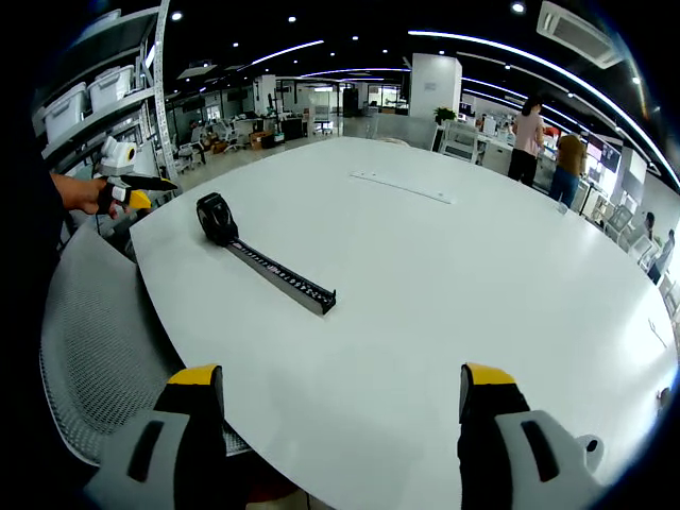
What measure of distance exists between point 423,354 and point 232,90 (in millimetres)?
6956

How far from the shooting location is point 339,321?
255mm

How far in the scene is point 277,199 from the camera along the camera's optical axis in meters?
0.500

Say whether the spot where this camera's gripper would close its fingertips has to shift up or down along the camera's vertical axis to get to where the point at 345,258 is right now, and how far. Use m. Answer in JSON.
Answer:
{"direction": "up", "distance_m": 0.068}

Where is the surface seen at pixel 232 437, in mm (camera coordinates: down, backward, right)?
(166, -145, -106)

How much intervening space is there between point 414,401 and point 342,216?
34.8cm

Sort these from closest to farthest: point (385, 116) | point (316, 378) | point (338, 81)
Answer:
point (316, 378) → point (385, 116) → point (338, 81)

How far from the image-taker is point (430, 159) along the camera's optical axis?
0.829m

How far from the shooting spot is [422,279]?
0.305m

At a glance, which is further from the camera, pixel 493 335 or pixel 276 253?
pixel 276 253

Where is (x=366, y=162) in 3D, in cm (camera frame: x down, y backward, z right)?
(-35.5, -73.3, 7.8)

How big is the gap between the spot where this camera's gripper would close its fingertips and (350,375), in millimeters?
94

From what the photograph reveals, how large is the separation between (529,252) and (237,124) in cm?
529.6

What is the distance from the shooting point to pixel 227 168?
3.103 meters

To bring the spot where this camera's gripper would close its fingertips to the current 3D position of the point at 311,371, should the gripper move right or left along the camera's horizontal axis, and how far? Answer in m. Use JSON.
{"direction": "left", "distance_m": 0.036}

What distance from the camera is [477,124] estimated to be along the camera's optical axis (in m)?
4.047

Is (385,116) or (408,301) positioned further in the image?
(385,116)

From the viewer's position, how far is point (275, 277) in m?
0.293

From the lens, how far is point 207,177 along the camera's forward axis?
2829 mm

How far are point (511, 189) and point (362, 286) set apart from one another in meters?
0.797

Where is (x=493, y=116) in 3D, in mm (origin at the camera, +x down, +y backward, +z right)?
(-3868, -3981, 3952)

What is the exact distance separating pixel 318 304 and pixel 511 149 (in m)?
3.253

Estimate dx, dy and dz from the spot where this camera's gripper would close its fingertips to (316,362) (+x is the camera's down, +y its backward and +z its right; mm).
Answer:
(42, -89, -33)

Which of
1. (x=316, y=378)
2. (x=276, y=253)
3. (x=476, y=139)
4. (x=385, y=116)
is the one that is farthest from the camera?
(x=476, y=139)

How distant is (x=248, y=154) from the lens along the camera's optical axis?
366.4cm

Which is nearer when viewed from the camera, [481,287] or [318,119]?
[481,287]

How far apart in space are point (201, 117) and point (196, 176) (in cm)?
283.6
